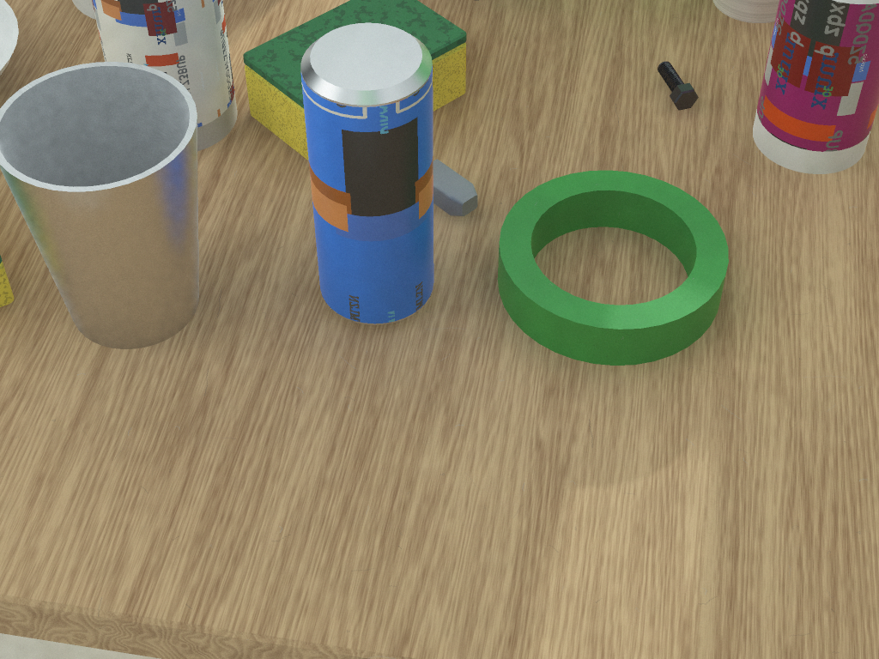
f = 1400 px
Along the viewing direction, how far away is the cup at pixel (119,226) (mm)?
568 mm
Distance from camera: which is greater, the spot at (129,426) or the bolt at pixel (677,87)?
the bolt at pixel (677,87)
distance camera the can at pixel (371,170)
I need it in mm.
571 mm
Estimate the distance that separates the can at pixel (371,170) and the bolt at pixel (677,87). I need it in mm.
241 mm
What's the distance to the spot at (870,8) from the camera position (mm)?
642 mm
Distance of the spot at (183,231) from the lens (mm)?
598 mm
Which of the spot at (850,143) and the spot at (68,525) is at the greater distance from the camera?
the spot at (850,143)
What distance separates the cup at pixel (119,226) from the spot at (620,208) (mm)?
244 mm
